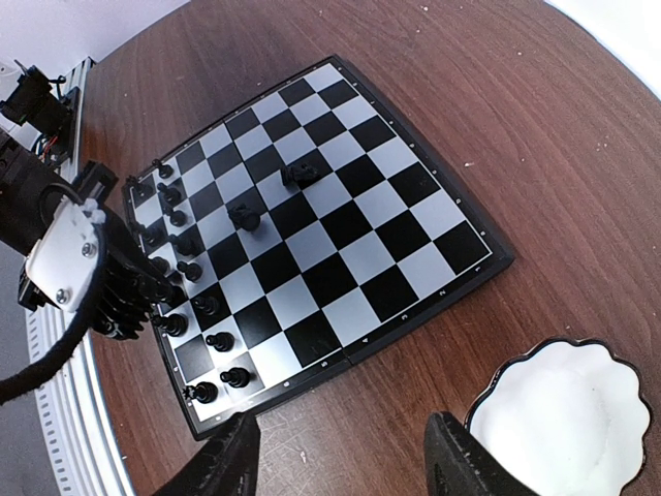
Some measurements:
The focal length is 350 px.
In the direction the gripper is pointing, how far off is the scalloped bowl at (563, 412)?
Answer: I'd say 69 mm.
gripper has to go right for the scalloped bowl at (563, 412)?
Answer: yes
